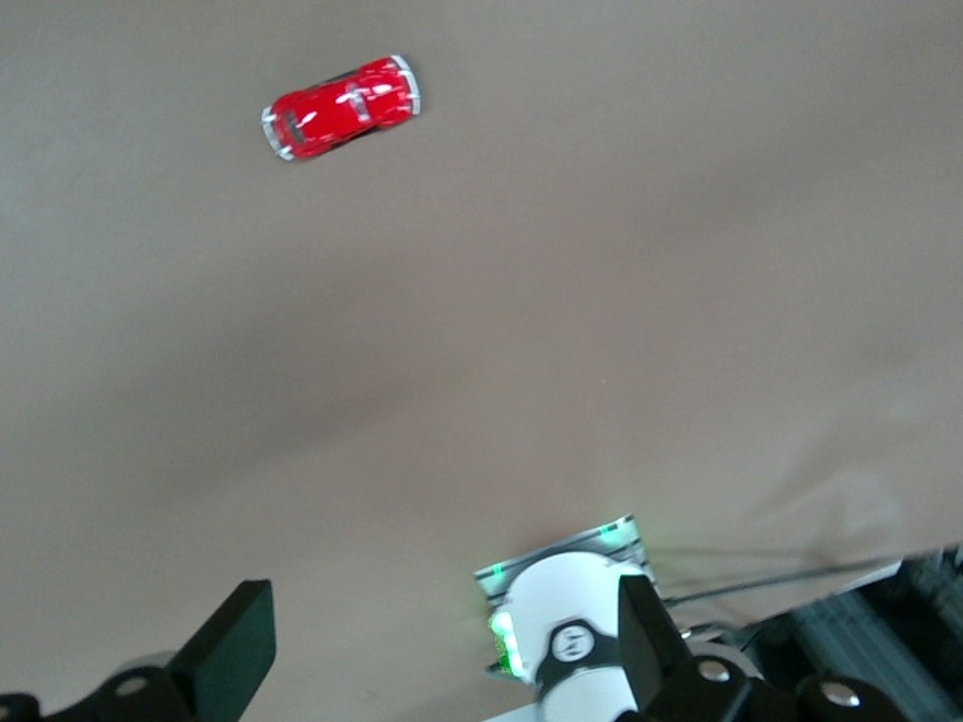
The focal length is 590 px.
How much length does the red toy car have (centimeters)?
12.2
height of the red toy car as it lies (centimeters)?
2.5
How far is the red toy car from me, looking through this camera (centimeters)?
42.9
